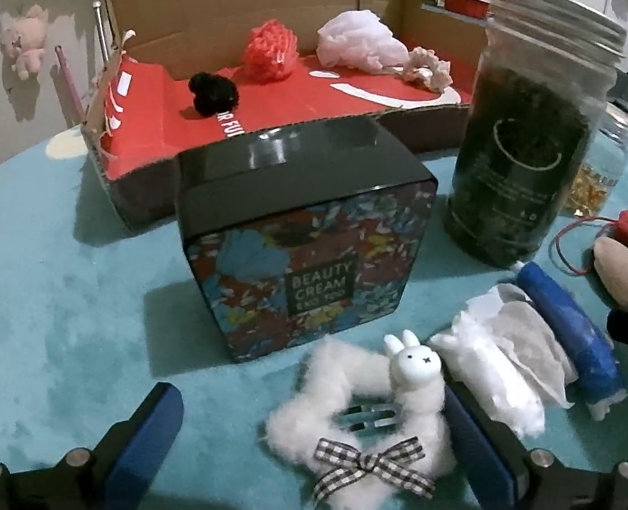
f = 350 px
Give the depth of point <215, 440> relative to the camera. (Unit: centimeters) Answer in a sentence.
The camera sees point <215, 440> at a depth of 9.8 centimeters.

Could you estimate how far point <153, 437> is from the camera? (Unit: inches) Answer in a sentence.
Point <153, 437> has a depth from the camera of 3.1 inches.

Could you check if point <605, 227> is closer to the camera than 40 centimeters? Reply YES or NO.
YES

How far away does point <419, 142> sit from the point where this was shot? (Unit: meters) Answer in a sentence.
In camera coordinates, point <419, 142> has a depth of 0.203 meters.

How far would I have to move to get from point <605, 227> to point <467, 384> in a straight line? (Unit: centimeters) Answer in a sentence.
A string stretched from point <605, 227> to point <467, 384> would measure 18.4 centimeters.

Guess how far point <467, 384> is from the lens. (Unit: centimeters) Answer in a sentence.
Along the camera's viewing axis, point <467, 384> is 9.4 centimeters out.

